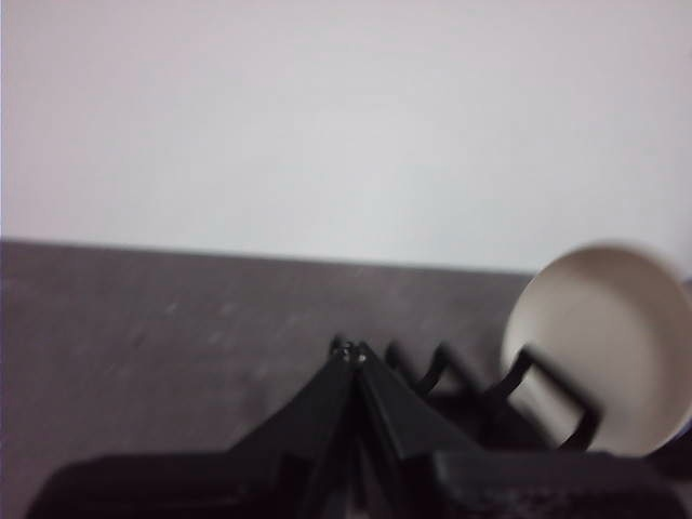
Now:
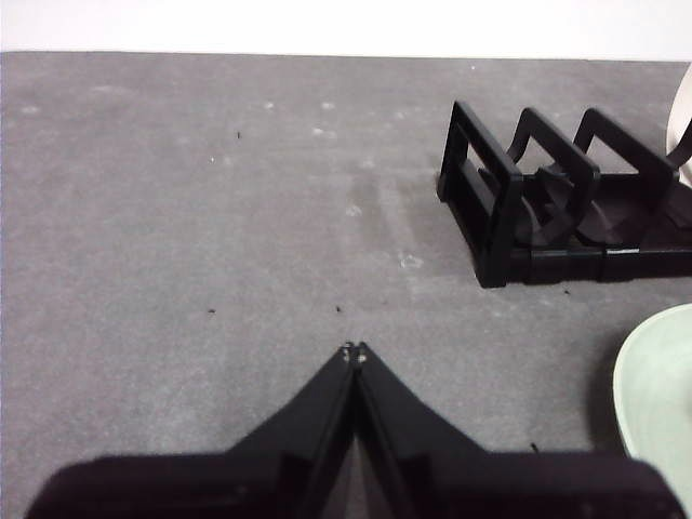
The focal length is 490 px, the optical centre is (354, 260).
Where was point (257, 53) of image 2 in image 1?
[165, 250]
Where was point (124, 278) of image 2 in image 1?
out of view
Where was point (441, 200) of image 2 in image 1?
hidden
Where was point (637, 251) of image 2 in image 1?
hidden
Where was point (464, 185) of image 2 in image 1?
hidden
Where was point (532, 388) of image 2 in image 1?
out of view
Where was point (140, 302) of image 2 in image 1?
out of view
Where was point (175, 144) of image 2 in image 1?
[73, 353]
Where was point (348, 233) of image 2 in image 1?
hidden
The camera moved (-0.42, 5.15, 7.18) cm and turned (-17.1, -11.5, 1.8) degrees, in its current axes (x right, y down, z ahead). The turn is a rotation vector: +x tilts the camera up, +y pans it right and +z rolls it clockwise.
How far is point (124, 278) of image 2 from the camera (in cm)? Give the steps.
In image 1: out of view, so can't triangulate
Depth ≈ 30.0 cm
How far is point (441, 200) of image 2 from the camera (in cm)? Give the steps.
In image 1: hidden, so can't triangulate
Depth ≈ 39.4 cm
